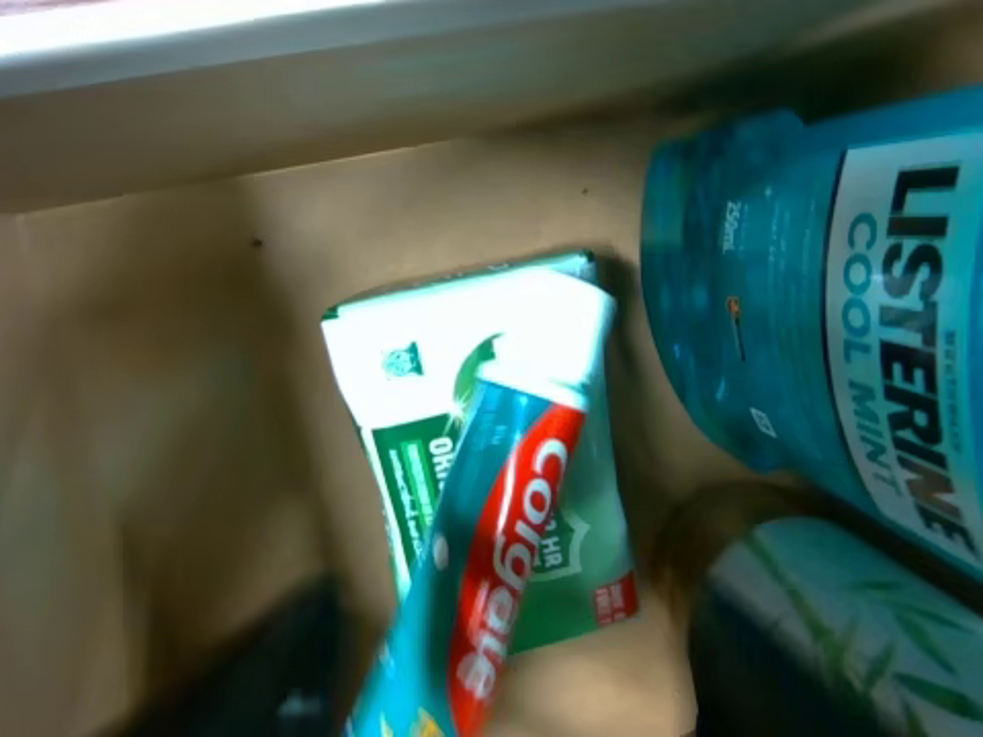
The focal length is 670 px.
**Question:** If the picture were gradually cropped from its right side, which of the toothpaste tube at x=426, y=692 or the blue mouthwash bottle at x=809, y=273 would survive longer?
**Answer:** the toothpaste tube

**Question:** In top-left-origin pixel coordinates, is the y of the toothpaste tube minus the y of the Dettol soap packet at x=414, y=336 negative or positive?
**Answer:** positive

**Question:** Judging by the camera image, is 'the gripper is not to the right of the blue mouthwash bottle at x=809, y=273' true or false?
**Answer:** true

